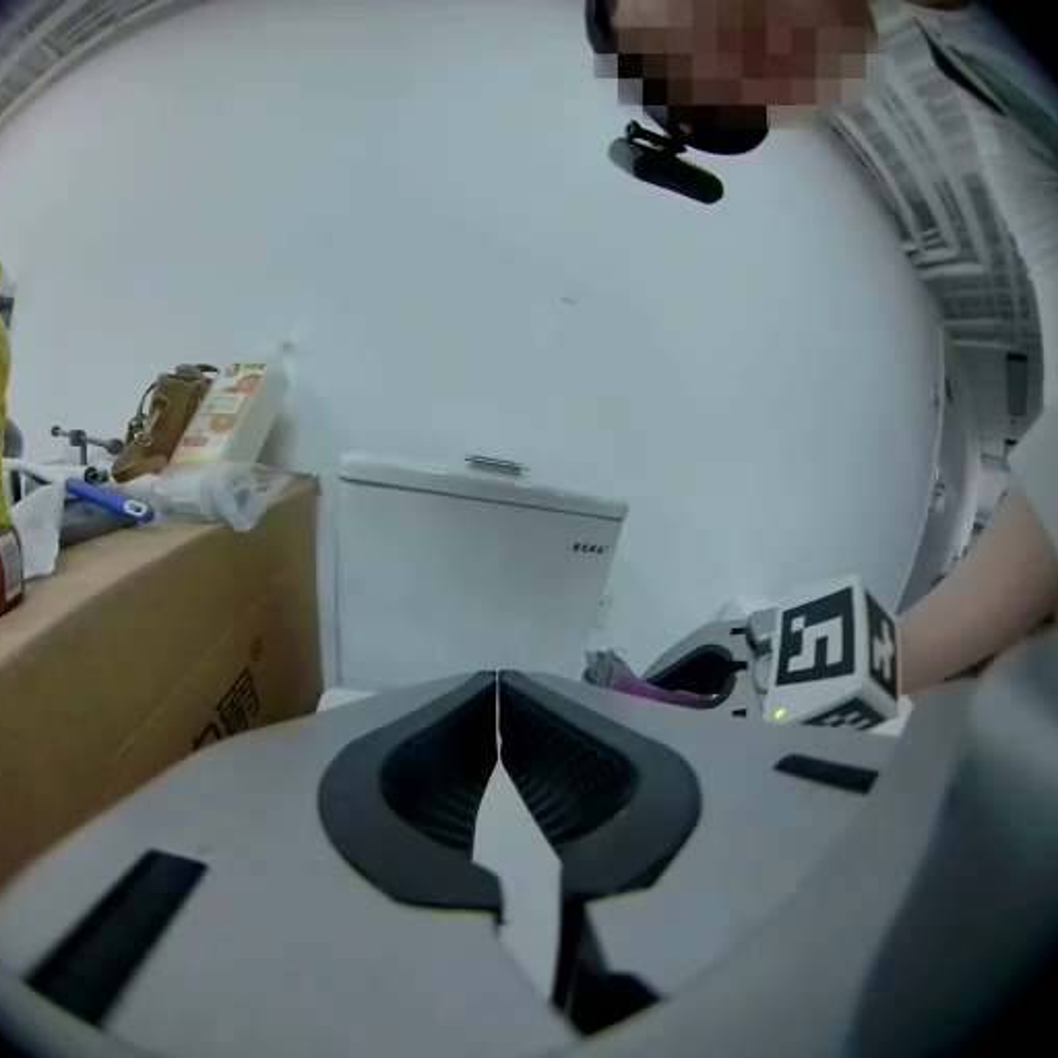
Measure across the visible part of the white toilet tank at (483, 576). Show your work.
Physical size ≈ 34.0 cm
Edges: (335, 570), (605, 582)
Size in the image = √((605 − 335)² + (582 − 570)²) = 270 px
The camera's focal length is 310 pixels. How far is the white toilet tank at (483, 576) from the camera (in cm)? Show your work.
Distance from the camera = focal length × physical size / size in the image = 310 × 34.0 / 270 = 39.0 cm
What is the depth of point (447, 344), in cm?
48.1
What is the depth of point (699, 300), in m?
0.516
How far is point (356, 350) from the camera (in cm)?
46.0
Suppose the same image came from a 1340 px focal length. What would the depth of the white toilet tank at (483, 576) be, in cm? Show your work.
Distance from the camera = focal length × physical size / size in the image = 1340 × 34.0 / 270 = 168.7 cm
